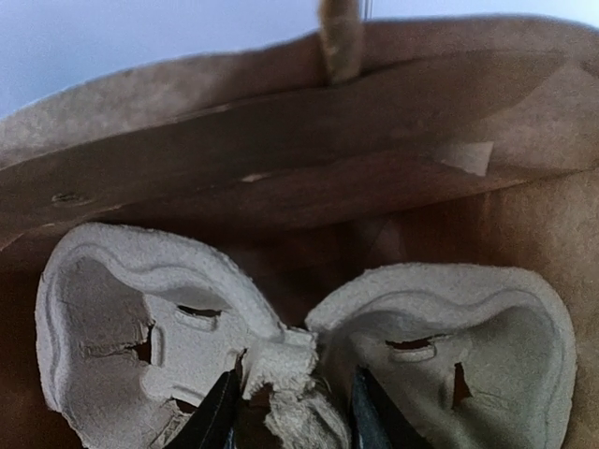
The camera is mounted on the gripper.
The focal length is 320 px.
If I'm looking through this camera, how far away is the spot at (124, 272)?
0.092 metres.
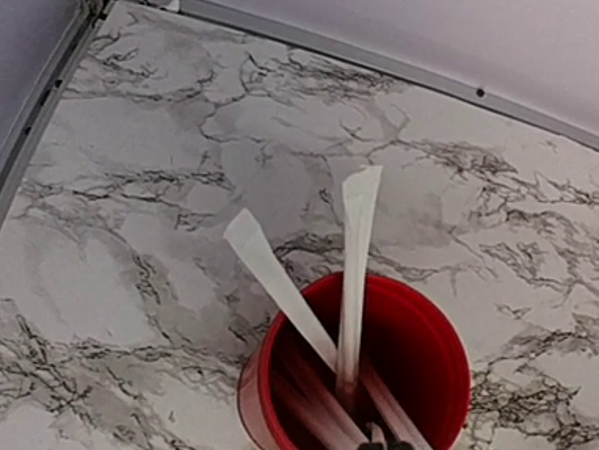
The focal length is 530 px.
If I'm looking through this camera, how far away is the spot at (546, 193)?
0.496 metres.
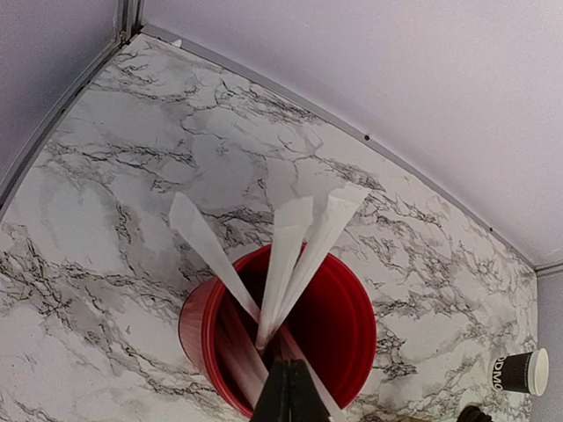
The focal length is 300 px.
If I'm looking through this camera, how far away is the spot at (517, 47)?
0.258 metres.
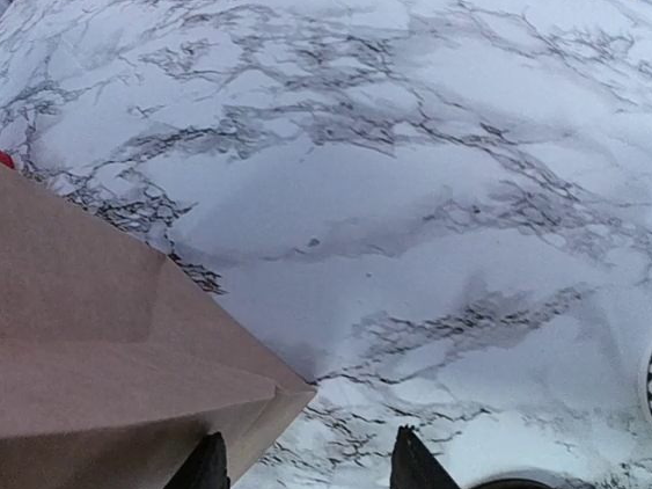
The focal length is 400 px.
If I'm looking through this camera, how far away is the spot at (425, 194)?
0.209 metres.
